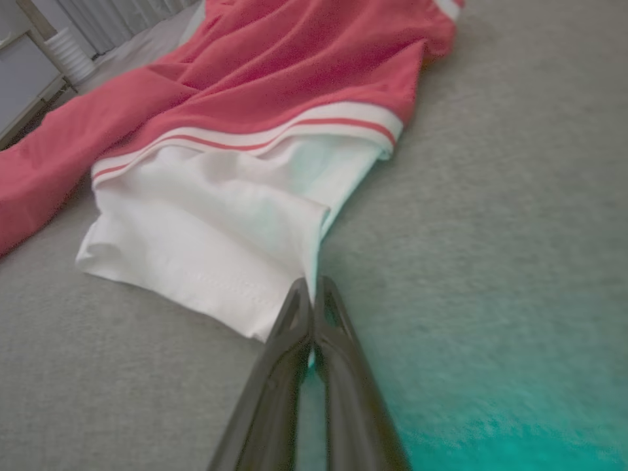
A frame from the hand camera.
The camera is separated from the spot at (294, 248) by 10.8 cm.
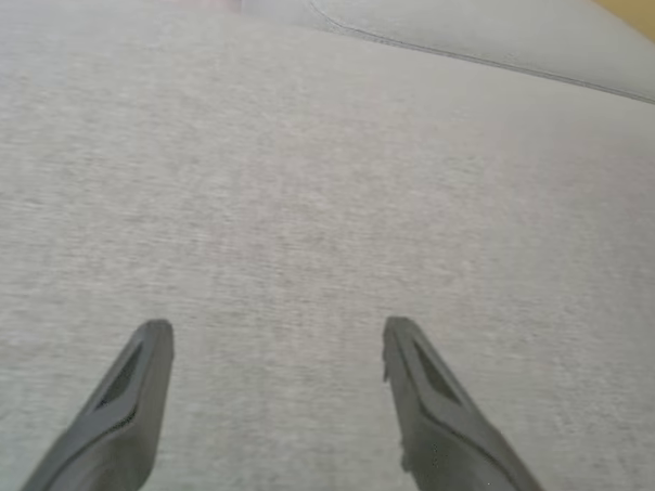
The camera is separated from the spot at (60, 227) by 14.9 cm.
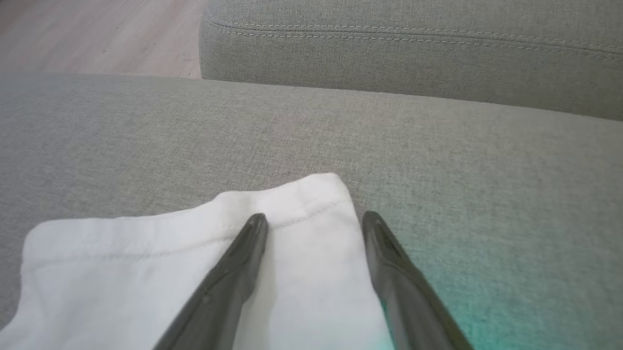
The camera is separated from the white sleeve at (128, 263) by 9.7 cm.
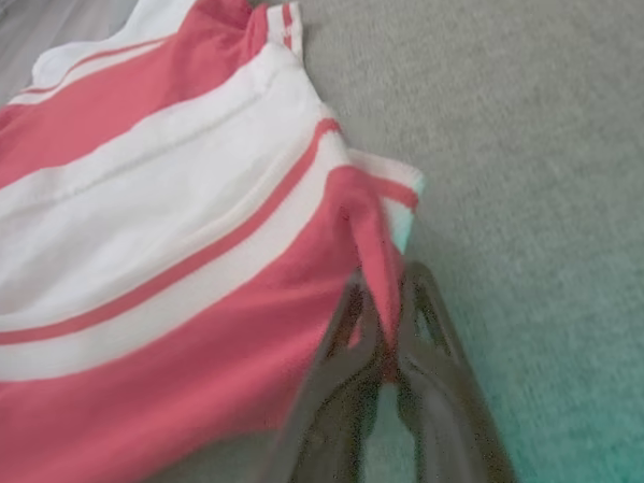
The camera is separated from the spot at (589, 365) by 10.1 cm.
